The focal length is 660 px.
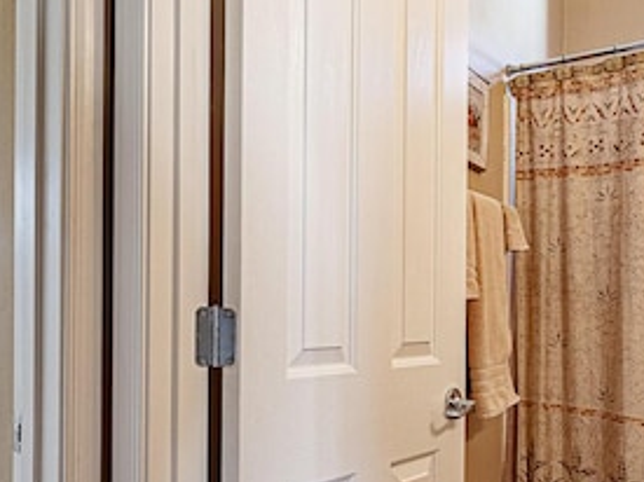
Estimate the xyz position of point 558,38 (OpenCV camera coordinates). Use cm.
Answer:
(95, -84, 315)

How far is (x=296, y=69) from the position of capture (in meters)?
1.08

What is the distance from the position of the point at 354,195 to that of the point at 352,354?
274mm

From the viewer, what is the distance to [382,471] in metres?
1.22

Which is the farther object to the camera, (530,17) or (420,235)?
(530,17)

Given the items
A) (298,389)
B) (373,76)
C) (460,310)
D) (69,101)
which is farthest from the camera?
(460,310)

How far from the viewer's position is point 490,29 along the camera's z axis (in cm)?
235

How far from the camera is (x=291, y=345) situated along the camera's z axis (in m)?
1.04

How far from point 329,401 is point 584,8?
2.66 metres

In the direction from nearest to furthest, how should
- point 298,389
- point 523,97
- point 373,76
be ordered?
point 298,389
point 373,76
point 523,97

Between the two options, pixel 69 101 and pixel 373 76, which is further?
pixel 373 76

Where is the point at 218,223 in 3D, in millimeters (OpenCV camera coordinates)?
(-161, -25, 998)

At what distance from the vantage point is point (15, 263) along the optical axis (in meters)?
0.94

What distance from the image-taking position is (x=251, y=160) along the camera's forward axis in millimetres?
971

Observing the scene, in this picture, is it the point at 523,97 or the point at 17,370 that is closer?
the point at 17,370

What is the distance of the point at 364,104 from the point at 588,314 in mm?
1381

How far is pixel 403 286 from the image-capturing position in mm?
1313

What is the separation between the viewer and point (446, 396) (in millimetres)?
1435

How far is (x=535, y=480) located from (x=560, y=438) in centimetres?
16

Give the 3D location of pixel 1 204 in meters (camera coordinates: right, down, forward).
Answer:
(-0.53, -0.06, 1.03)

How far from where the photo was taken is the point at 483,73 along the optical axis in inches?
89.8

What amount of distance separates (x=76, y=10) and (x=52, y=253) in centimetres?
33

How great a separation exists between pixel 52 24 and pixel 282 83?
35 cm
